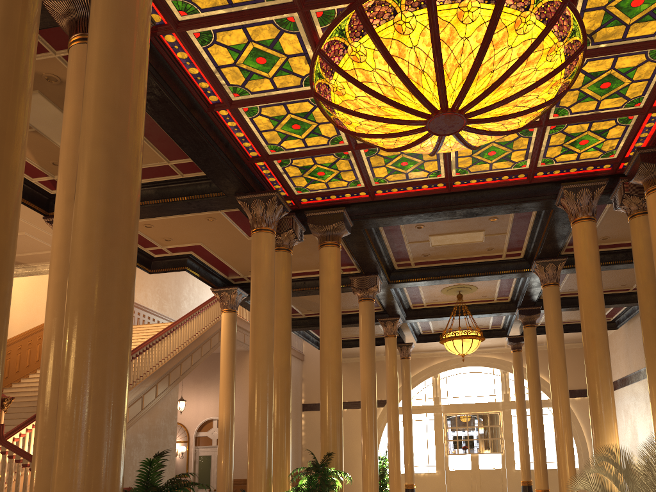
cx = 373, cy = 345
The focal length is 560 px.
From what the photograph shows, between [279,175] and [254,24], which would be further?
[279,175]

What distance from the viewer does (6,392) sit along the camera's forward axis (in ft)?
43.3

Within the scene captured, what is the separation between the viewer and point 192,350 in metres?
15.2

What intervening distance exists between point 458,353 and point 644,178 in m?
7.38

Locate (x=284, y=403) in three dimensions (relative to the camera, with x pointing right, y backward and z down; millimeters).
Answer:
(-1342, -8600, 896)

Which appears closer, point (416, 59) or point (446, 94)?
point (416, 59)

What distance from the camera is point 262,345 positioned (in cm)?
793

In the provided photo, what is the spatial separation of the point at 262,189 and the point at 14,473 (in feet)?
20.8

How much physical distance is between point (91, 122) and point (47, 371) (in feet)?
5.75

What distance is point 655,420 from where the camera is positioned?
7727 millimetres

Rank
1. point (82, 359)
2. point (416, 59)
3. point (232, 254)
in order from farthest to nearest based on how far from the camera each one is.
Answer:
point (232, 254) → point (416, 59) → point (82, 359)

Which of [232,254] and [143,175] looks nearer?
[143,175]

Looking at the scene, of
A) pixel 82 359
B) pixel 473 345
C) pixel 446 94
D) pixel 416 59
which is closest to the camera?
pixel 82 359

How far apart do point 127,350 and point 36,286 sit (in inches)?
550

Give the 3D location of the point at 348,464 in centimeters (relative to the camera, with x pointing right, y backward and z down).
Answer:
(-94, -2455, 524)

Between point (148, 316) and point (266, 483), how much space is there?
1442 cm

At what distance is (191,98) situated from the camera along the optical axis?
6367 millimetres

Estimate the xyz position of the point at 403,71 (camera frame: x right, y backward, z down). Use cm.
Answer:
(28, -549, -270)

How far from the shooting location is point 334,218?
8.85 m

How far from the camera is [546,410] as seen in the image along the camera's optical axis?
23.4m

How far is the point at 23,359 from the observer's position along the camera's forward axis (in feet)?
46.6

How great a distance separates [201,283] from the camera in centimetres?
2434

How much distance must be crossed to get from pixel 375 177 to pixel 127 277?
593 centimetres
